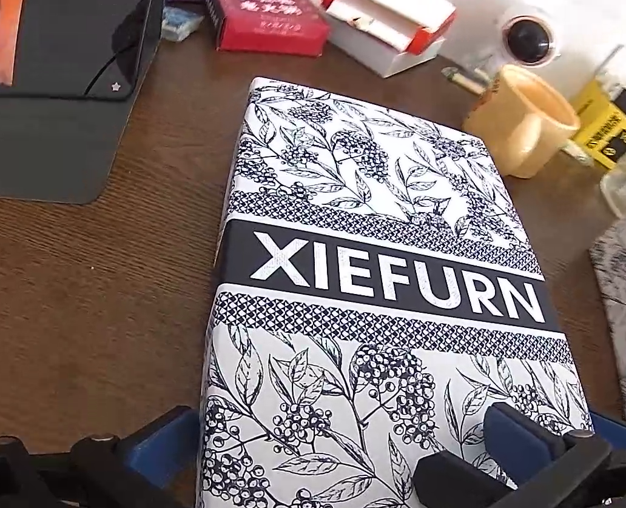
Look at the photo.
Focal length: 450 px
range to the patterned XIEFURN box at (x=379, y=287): 17 centimetres.
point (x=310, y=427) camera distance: 12 centimetres.
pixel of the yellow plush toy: Yellow plush toy not found.
